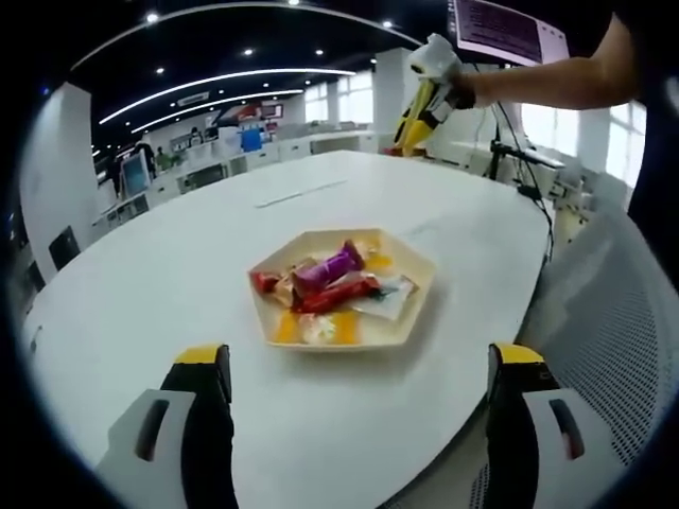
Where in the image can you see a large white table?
[159,265]

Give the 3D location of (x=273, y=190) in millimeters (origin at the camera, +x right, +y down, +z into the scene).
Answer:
(-253, -197, 658)

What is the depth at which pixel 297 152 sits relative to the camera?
2.553 metres

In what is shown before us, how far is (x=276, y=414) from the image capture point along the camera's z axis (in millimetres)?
143

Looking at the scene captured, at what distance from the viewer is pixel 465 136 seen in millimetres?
3727

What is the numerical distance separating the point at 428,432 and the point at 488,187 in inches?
29.43

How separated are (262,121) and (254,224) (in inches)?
219.41

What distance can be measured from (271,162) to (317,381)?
2636 millimetres

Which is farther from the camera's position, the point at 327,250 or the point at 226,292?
the point at 327,250

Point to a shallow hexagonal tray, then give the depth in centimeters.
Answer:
[408, 318], 21.6 centimeters

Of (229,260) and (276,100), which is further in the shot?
(276,100)

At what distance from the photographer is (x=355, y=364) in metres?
0.188

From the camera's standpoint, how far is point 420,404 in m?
0.148

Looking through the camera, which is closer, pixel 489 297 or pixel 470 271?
pixel 489 297

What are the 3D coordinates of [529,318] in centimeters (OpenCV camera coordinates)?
(21.9, 8.2, 20.5)

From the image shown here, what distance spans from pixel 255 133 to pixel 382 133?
2157mm

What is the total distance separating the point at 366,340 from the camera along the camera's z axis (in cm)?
19.8

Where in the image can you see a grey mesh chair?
(615,329)

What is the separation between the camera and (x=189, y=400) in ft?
0.166

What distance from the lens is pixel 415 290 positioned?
0.254 meters
